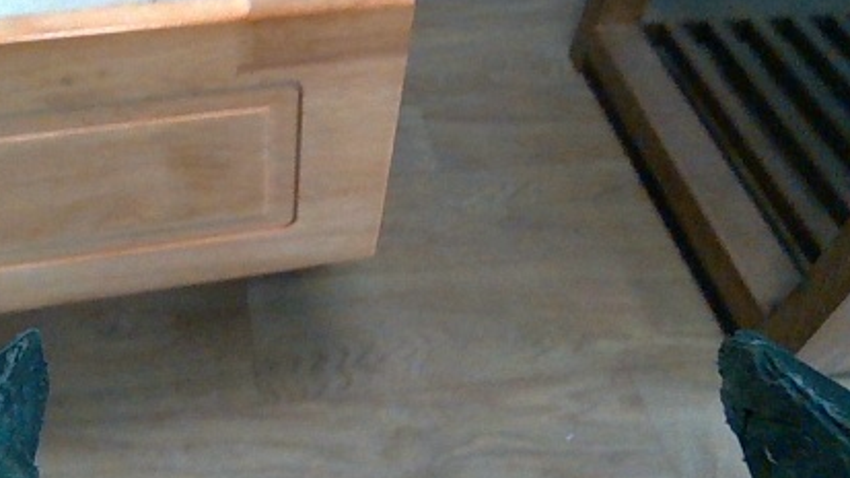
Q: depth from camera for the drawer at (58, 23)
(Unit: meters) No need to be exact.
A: ~0.25 m
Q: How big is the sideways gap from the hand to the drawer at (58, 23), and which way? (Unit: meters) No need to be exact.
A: Left 0.08 m
